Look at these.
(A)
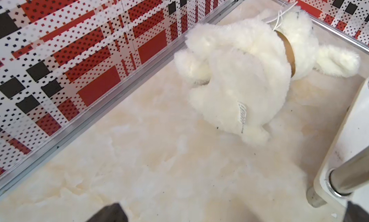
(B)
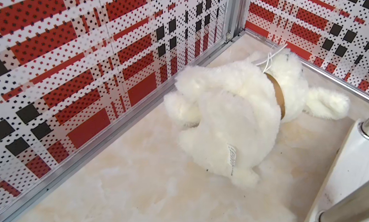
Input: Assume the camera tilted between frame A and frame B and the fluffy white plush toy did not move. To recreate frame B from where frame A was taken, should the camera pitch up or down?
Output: up
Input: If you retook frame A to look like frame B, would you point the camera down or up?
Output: up
